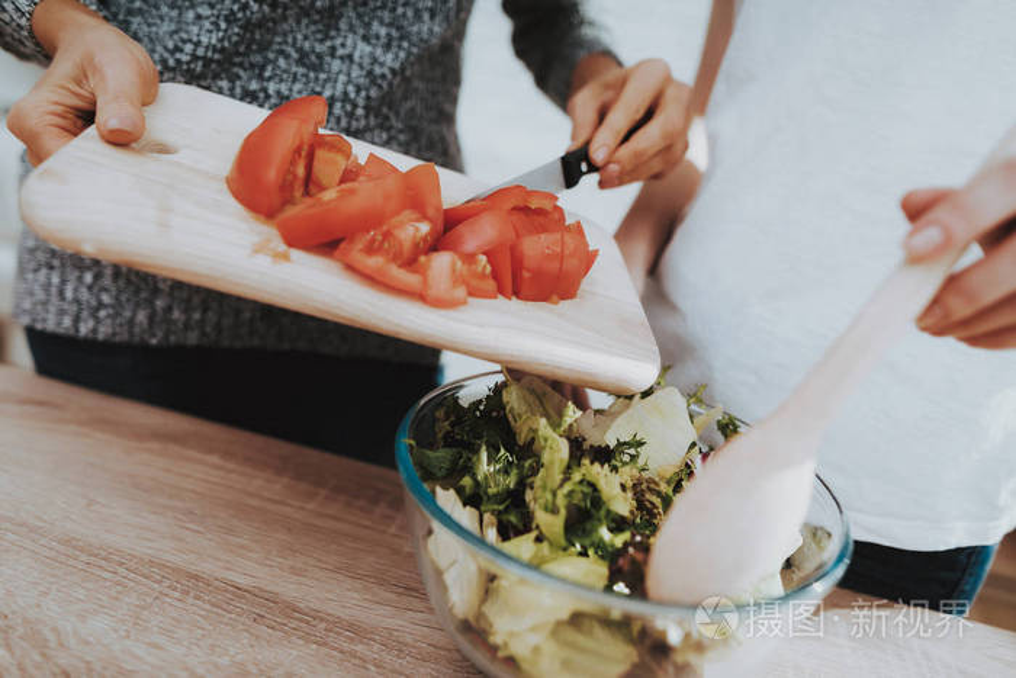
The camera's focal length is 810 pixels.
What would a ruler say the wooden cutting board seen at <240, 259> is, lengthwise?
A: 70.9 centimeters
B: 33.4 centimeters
B
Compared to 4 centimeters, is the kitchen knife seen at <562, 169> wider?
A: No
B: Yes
A
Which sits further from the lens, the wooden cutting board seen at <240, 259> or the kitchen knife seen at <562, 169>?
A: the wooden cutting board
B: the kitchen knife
B
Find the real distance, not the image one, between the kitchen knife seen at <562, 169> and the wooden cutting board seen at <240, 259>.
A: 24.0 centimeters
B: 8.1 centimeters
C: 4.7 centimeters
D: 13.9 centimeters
A
